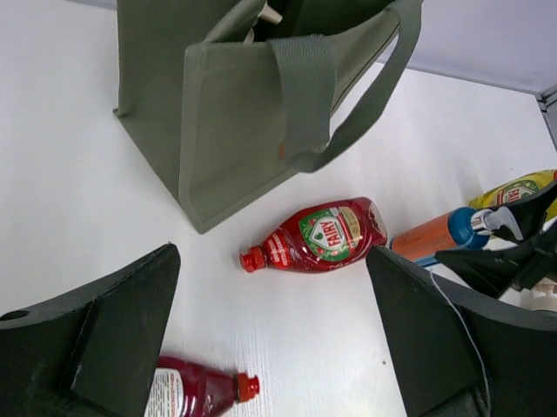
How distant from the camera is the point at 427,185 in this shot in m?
0.598

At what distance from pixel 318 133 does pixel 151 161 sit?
0.886ft

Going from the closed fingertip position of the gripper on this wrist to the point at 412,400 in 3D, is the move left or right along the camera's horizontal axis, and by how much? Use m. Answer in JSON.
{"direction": "right", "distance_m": 0.043}

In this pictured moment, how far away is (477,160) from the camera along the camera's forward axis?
66.1 cm

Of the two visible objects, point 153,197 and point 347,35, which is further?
point 153,197

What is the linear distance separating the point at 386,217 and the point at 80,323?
1.706ft

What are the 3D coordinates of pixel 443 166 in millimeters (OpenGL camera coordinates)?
(304, 84, -627)

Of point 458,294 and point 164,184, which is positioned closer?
point 458,294

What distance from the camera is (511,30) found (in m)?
0.653

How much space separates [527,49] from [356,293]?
2.136ft

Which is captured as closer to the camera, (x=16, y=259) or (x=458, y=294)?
(x=458, y=294)

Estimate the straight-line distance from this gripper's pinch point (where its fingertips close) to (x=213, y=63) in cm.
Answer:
13.4

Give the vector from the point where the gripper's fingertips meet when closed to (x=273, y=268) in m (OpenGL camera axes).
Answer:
(-0.006, -0.053, -0.283)

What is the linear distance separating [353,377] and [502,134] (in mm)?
603

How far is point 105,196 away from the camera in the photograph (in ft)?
1.400

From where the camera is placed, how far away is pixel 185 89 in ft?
0.750

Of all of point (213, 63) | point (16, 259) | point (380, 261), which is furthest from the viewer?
point (16, 259)

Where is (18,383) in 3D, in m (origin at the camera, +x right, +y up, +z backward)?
(-0.046, -0.030, -0.059)

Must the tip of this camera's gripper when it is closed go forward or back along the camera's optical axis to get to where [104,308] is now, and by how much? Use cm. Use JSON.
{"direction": "back", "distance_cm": 6.3}

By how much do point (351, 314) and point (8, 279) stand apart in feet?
1.362

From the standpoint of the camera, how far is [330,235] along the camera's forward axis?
0.452 meters

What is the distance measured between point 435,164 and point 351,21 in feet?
1.271

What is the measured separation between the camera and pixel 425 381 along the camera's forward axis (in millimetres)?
96

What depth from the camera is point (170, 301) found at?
0.137 meters

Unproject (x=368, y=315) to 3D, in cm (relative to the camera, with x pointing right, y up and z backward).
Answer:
(12.5, -14.8, -47.8)

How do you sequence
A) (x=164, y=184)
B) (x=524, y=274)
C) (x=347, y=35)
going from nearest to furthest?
1. (x=347, y=35)
2. (x=524, y=274)
3. (x=164, y=184)

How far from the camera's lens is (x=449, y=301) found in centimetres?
8.7
